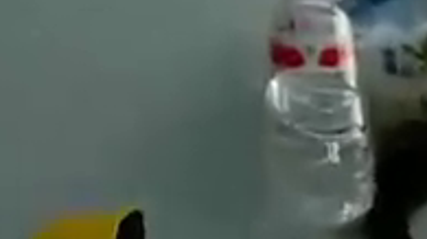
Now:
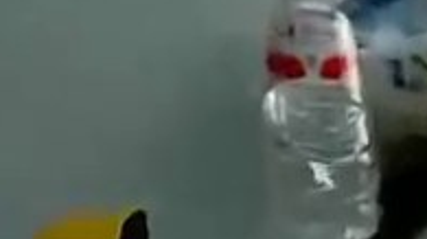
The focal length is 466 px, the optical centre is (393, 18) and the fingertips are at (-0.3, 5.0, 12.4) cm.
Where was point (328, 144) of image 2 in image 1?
[327, 125]
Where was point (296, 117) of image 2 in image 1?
[298, 102]
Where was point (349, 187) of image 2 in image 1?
[348, 165]
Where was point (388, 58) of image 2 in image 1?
[382, 47]
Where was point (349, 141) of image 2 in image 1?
[345, 122]
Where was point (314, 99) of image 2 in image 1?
[313, 86]
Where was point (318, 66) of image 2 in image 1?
[317, 56]
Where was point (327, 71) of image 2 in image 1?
[325, 60]
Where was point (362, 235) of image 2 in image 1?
[359, 211]
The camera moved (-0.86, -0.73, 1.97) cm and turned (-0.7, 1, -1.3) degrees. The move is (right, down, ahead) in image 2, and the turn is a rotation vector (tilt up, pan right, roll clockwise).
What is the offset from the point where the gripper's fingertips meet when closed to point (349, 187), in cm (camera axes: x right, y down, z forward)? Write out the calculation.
Match in image 1: (348, 165)
Lens distortion: significant, but it mostly cancels in the depth
Corrected for the turn = (348, 165) rotated by (0.7, -1, 1.3) degrees = (337, 158)
Parallax in y = 158 - 187 = -29 px
Pixels from centre = 158 - 18 = 140 px
Depth = (focal length * move down - pixels from centre * move ahead) / parallax = (466 * (-0.73) - 140 * 1.97) / (-29) = (-340.18 - 275.8) / (-29) = -615.98 / (-29) = 21.2 cm
Right of the camera: about -2.1 cm
Down from the camera: about 8.1 cm
From the fingertips = (right, down, depth) - fingertips = (-2.1, 8.1, 21.2) - (-0.3, 5.0, 12.4) = (-1.8, 3.1, 8.8) cm
If I closed now, would that point be between the fingertips? no
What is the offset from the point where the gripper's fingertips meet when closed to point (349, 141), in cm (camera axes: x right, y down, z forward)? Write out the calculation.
Match in image 1: (345, 122)
Lens distortion: small
Corrected for the turn = (345, 122) rotated by (0.7, -1, 1.3) degrees = (335, 115)
Parallax in y = 115 - 141 = -26 px
Pixels from centre = 115 - 18 = 97 px
Depth = (focal length * move down - pixels from centre * move ahead) / parallax = (466 * (-0.73) - 97 * 1.97) / (-26) = (-340.18 - 191.09) / (-26) = -531.27 / (-26) = 20.4 cm
Right of the camera = (x - centre x) * depth / focal length = (349 - 393) * 20.4 / 466 = -1.9 cm
Down from the camera = (y - centre y) * depth / focal length = (141 - 18) * 20.4 / 466 = 5.4 cm
From the fingertips = (right, down, depth) - fingertips = (-1.9, 5.4, 20.4) - (-0.3, 5.0, 12.4) = (-1.6, 0.4, 8.0) cm
If I closed now, would that point be between the fingertips? no
